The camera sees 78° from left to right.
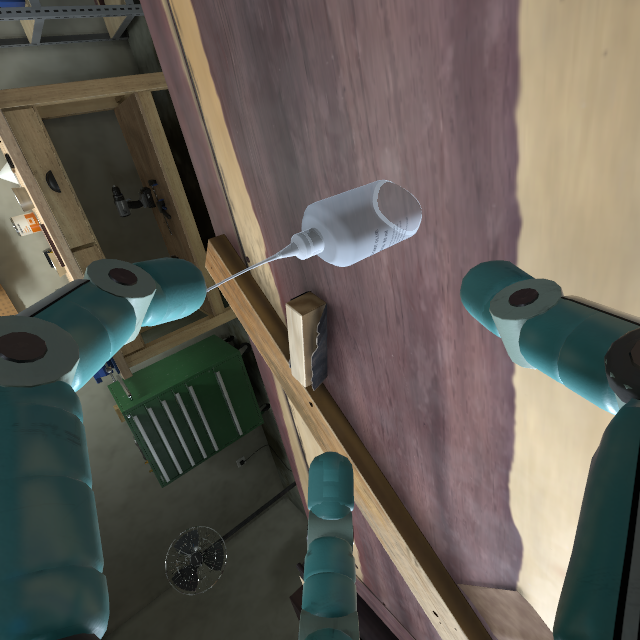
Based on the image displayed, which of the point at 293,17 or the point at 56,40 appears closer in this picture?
the point at 293,17

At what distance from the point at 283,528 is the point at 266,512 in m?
0.285

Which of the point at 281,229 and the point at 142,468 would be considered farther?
the point at 142,468

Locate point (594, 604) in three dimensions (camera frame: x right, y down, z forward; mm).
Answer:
(31, 32, 45)

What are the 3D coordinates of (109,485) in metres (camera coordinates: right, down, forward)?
(-1.589, 1.249, 2.966)

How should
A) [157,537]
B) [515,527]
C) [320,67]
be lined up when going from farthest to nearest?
[157,537] > [515,527] > [320,67]

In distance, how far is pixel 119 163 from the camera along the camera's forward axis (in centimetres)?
251.5

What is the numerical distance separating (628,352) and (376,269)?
10.80 inches

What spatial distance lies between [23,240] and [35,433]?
2.867 metres

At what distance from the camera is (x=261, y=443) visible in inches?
148.27

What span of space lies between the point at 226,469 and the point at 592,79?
3.845 m

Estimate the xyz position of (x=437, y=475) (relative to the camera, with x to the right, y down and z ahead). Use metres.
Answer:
(0.119, 0.157, 0.396)

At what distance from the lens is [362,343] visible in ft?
1.319

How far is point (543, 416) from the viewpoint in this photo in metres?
0.266

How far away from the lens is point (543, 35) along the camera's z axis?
0.179 metres

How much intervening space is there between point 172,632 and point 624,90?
419.9 centimetres

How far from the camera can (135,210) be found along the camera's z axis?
8.643 feet

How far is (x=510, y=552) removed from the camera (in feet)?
1.169

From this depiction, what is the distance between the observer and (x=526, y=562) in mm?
345

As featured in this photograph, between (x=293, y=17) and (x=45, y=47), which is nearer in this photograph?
(x=293, y=17)

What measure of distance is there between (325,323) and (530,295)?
34.3 cm

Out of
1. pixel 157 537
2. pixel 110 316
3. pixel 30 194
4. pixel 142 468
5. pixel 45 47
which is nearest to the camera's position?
pixel 110 316

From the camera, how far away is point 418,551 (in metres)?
0.462
